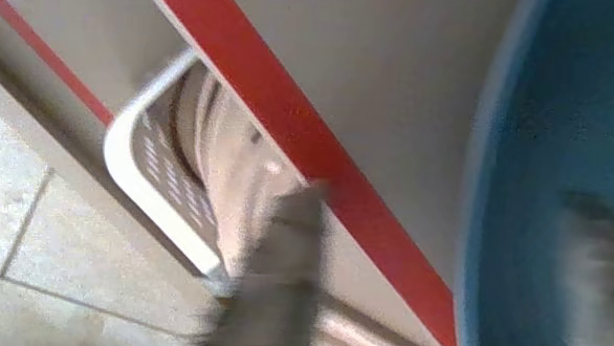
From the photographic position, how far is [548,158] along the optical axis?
147 millimetres

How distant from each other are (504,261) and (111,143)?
0.234 m

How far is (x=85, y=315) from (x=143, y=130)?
344 mm

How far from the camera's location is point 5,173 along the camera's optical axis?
1.896 ft

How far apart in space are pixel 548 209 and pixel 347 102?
0.181ft

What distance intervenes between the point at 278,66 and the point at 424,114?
30 mm

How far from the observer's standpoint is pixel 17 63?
511 millimetres

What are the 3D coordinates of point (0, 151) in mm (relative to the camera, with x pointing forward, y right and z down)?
(573, -241, -15)

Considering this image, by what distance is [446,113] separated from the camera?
0.135 meters

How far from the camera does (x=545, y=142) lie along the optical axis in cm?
14.4

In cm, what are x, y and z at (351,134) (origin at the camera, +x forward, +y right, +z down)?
(13.1, 0.9, -0.7)

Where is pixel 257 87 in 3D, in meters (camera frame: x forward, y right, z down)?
(0.124, -0.008, -0.015)

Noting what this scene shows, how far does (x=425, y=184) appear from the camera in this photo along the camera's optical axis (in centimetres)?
13.7

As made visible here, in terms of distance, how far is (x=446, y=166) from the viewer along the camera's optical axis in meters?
0.137

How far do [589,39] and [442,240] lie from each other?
2.08 inches

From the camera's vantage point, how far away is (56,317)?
2.020ft

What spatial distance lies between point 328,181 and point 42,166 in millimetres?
503

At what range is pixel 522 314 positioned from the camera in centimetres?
14.6
